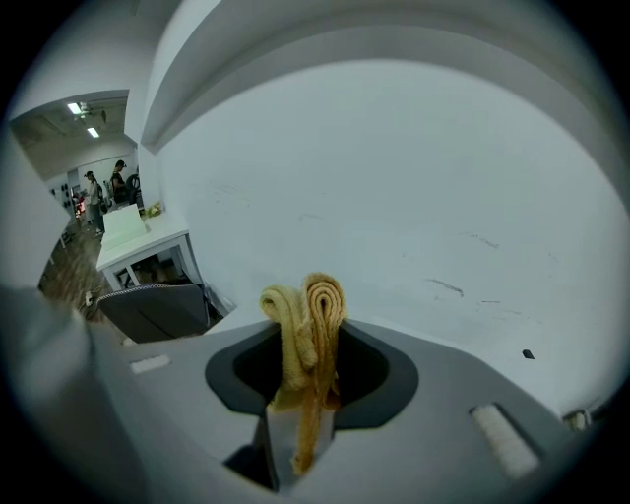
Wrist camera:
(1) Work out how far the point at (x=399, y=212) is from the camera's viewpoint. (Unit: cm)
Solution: Approximately 21.7 cm
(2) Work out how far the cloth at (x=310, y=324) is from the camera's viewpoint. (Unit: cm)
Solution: Approximately 8.6 cm
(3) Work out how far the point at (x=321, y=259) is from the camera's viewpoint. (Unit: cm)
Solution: Approximately 32.7 cm
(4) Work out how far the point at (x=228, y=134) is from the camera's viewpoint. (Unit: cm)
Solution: Approximately 34.3 cm
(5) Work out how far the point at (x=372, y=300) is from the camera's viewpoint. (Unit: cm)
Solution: Approximately 29.5 cm
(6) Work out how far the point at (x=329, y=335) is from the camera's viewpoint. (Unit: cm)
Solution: Approximately 9.0 cm
